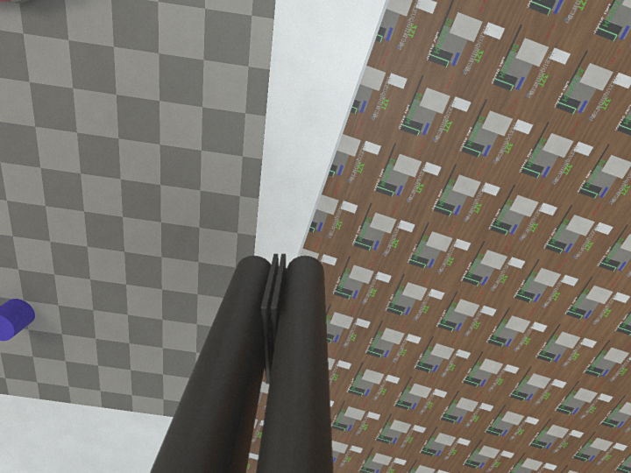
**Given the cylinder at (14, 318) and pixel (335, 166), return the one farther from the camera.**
Pixel (335, 166).

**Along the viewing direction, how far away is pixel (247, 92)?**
About 9.6 inches.

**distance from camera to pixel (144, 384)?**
About 13.1 inches.

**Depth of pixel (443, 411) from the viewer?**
About 51.0 inches.

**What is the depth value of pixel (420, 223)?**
About 41.6 inches.

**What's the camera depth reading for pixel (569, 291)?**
About 43.9 inches.

